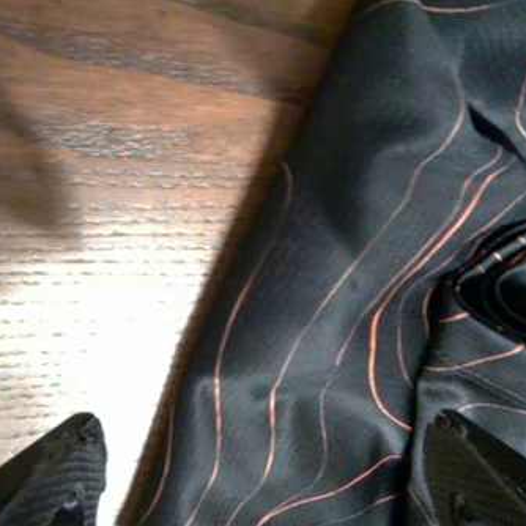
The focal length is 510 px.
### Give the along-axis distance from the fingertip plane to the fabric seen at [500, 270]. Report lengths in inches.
2.4

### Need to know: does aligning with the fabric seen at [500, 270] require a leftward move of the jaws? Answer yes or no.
No

